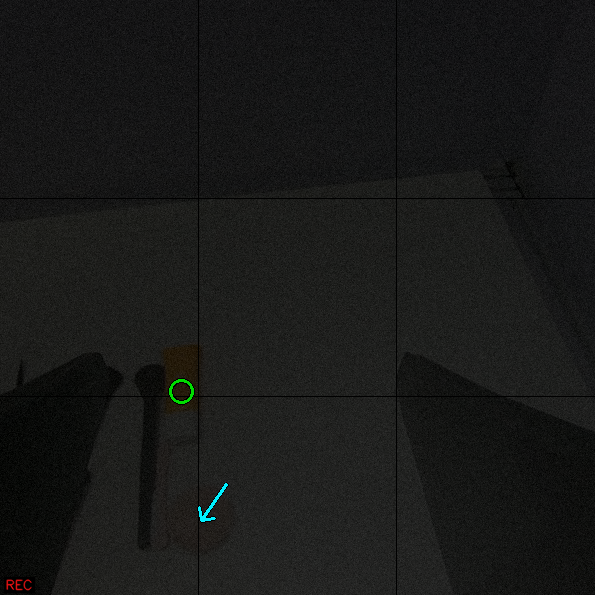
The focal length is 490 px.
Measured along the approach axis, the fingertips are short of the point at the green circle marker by 178 mm.
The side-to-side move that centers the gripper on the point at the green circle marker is 71 mm left.
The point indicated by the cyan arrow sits 434 mm from the camera.
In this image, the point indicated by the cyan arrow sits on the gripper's left.
